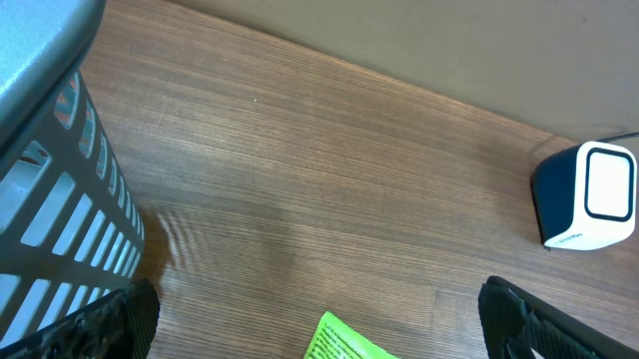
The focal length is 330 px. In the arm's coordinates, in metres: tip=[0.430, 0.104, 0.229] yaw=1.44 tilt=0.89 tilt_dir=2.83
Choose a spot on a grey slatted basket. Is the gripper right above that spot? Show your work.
Grey slatted basket: at (72, 227)
Where the gripper would land: (263, 313)
Offset right in the picture ≈ -0.098 m
Offset up in the picture ≈ 0.030 m
Picture right, in the arm's axes = (cos(yaw), sin(yaw)) = (cos(1.44), sin(1.44)) = (0.130, 0.991)
Picture up, in the arm's axes = (-sin(yaw), cos(yaw)) = (-0.991, 0.130)
Move = offset right · picture right + offset up · picture up = -0.098 · (0.130, 0.991) + 0.030 · (-0.991, 0.130) = (-0.042, -0.093) m
Goal = tip + move = (0.430, 0.104) + (-0.042, -0.093) = (0.388, 0.011) m
Length of the move = √((-0.042)² + (-0.093)²) = 0.102 m
Lined up (within 0.02 m)? 0.102 ≥ 0.02, so no
